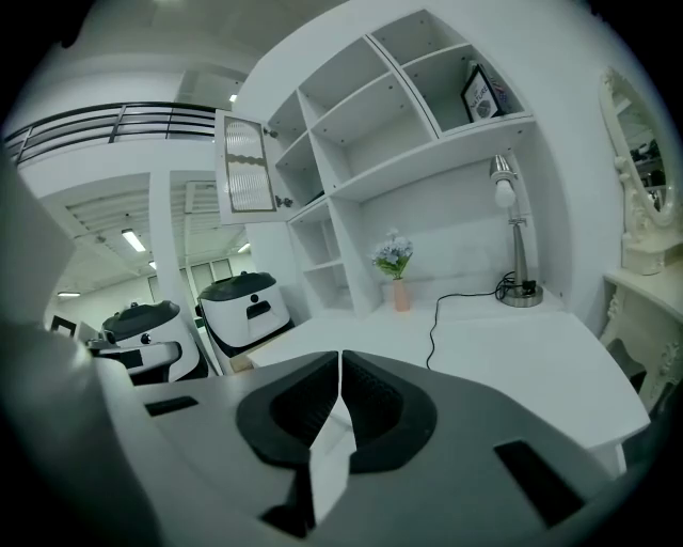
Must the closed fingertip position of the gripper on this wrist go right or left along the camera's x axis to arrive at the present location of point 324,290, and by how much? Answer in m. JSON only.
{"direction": "left", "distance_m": 0.081}

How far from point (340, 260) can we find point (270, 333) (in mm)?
728

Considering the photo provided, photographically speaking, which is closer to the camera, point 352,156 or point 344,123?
point 344,123

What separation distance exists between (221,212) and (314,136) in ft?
1.573

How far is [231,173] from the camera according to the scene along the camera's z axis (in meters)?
0.541

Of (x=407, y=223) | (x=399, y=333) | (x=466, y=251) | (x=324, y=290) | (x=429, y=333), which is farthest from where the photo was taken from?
(x=324, y=290)

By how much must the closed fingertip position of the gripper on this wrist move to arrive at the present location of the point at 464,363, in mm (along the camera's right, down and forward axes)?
(262, 135, 151)

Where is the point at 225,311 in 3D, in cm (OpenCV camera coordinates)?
(-66.2, 22.1, 79.5)

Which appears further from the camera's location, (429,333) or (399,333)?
(399,333)

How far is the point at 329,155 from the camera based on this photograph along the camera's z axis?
0.599 metres

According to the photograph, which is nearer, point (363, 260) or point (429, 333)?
point (429, 333)

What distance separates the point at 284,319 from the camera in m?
1.070

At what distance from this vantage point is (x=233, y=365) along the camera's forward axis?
59.4 centimetres

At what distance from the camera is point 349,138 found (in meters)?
0.635

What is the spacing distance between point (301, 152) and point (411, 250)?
68.2 centimetres

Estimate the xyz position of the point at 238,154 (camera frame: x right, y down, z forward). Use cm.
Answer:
(-46.9, -54.1, 56.2)

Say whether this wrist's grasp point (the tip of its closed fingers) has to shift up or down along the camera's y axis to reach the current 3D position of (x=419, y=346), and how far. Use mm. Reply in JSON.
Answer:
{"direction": "down", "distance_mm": 136}

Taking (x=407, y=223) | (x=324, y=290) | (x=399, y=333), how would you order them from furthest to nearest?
(x=324, y=290) → (x=407, y=223) → (x=399, y=333)

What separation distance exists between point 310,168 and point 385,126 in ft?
1.525

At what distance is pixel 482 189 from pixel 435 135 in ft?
0.976

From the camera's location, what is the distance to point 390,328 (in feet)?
1.654

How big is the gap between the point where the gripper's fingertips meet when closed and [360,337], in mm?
433

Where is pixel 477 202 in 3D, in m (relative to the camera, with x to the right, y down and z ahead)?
(0.498, -0.258, 0.457)

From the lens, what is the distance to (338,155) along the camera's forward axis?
654 millimetres

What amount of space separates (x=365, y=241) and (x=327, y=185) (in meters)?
0.294

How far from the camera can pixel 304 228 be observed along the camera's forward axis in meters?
0.800

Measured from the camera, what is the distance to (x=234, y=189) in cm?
55.3
